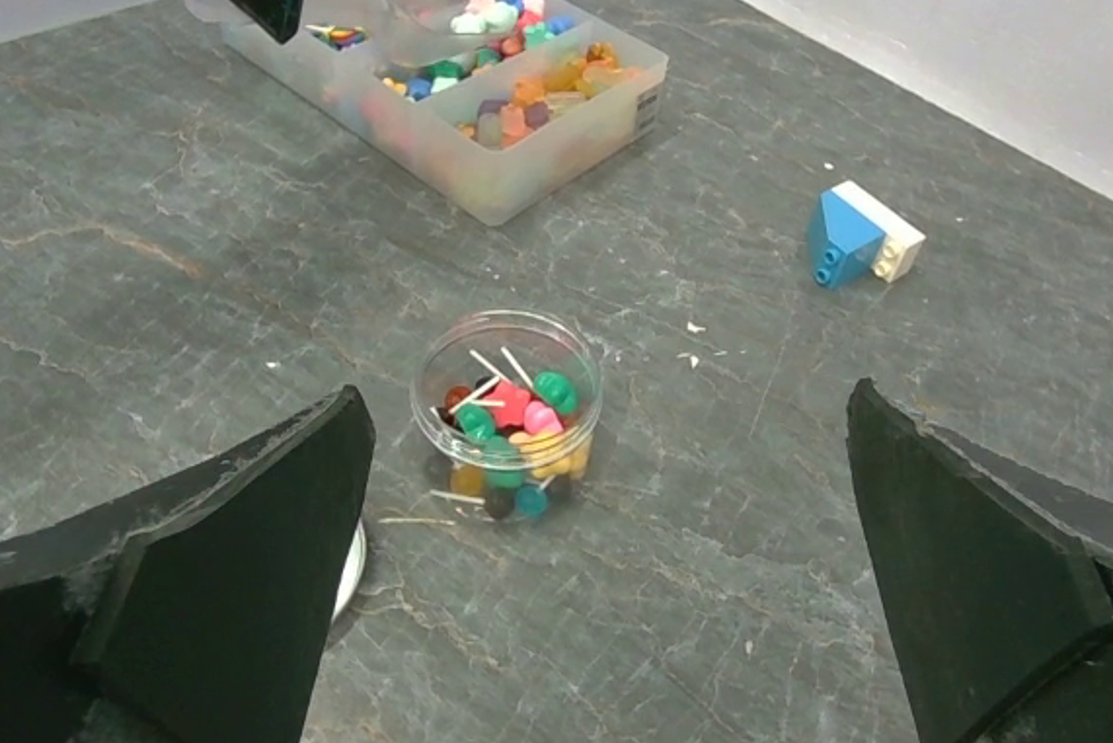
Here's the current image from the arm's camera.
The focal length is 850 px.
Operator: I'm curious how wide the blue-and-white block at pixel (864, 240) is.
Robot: Approximately 2.6 inches.
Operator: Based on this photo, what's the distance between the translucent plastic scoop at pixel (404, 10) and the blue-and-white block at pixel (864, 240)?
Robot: Approximately 14.6 inches.
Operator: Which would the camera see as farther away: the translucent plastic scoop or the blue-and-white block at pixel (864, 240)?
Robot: The translucent plastic scoop.
